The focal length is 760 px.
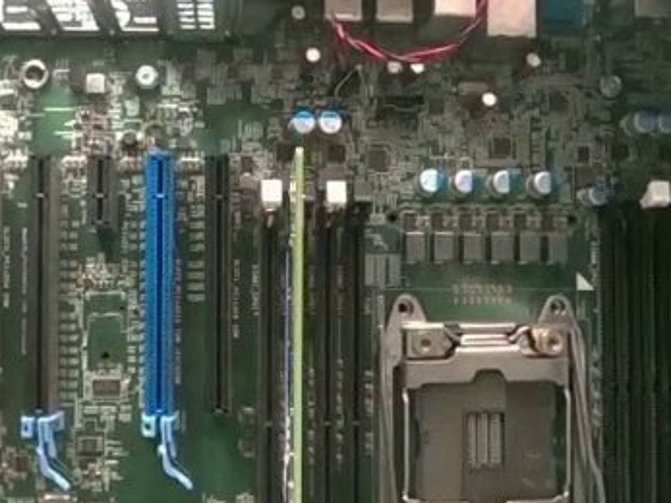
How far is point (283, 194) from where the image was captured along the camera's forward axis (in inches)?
10.75

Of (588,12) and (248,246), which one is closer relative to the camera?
(248,246)

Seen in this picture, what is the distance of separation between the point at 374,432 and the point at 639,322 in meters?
0.105

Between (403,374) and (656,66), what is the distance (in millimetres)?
151

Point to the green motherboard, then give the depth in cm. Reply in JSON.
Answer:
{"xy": [105, 337], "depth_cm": 26.3}

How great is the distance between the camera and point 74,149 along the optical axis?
0.871 ft

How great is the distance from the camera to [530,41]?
26.8 cm

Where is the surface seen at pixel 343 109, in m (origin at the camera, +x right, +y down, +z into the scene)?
(0.002, -0.052, 0.281)

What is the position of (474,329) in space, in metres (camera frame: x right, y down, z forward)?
(0.050, 0.028, 0.280)

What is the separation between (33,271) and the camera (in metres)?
0.254

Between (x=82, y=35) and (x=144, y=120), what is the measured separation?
37 millimetres

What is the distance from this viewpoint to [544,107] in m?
0.292

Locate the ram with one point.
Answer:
(296,356)

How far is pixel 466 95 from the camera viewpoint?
0.286 metres

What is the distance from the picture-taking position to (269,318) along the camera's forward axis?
10.66 inches

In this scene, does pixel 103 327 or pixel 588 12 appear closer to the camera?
pixel 103 327

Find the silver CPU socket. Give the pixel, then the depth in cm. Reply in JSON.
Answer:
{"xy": [488, 443], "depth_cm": 27.9}

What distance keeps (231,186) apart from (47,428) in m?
0.105

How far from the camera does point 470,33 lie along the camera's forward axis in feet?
0.890
